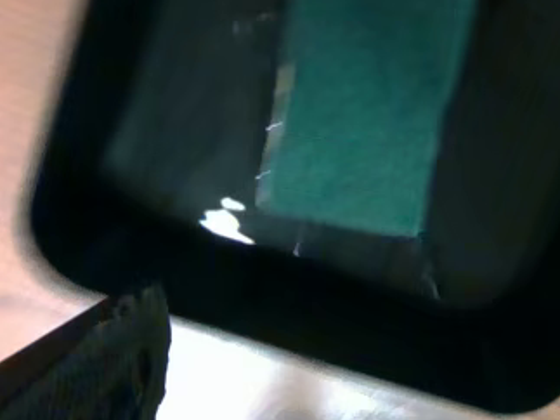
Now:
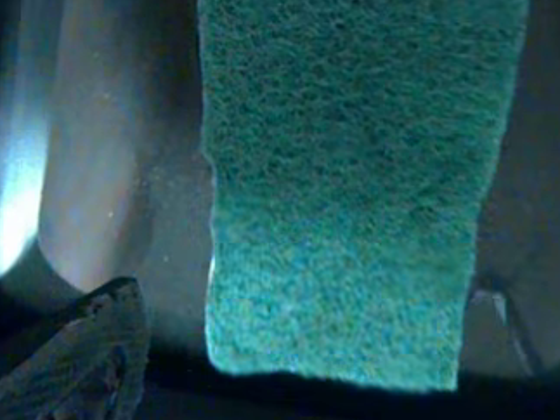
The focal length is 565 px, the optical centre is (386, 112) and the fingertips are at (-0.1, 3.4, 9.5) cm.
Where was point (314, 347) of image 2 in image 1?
[332, 200]
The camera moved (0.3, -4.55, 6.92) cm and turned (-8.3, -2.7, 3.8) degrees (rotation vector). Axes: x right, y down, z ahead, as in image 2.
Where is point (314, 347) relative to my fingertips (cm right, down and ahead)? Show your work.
Same point in image 1: (332, 200)
Lens distortion: small
With the camera's turn undone = (332, 200) rotated by (8.3, 2.7, -3.8) degrees = (362, 120)
Disparity in y = 120 − 347 = -227 px
Pixels from centre = 120 − 112 = 8 px
Depth = (focal length × move down − pixels from centre × move ahead) / disparity = (565 × (-4.55) − 8 × 6.92) / (-227) = (-2570.75 − 55.36) / (-227) = -2626.11 / (-227) = 11.6 cm
Right of the camera = (x − centre x) × depth / focal length = (314 − 386) × 11.6 / 565 = -1.5 cm
Down from the camera = (y − centre y) × depth / focal length = (347 − 112) × 11.6 / 565 = 4.8 cm
Offset = (right, down, depth) − fingertips = (-1.5, 4.8, 11.6) − (-0.1, 3.4, 9.5) = (-1.4, 1.4, 2.1) cm
If I closed now, would that point be between the fingertips? no
